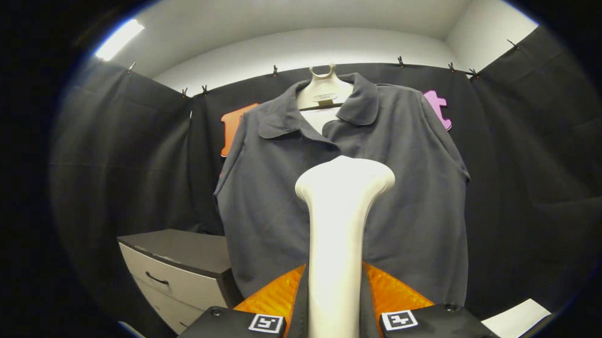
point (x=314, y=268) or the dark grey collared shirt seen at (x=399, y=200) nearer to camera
point (x=314, y=268)
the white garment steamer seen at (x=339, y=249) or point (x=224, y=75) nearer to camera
the white garment steamer seen at (x=339, y=249)
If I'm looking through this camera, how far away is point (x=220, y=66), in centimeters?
~183.8 centimeters
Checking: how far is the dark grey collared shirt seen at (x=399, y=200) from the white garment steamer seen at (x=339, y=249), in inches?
~8.3 inches
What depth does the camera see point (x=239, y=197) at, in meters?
~0.351 meters
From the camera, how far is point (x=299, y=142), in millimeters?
~351 millimeters
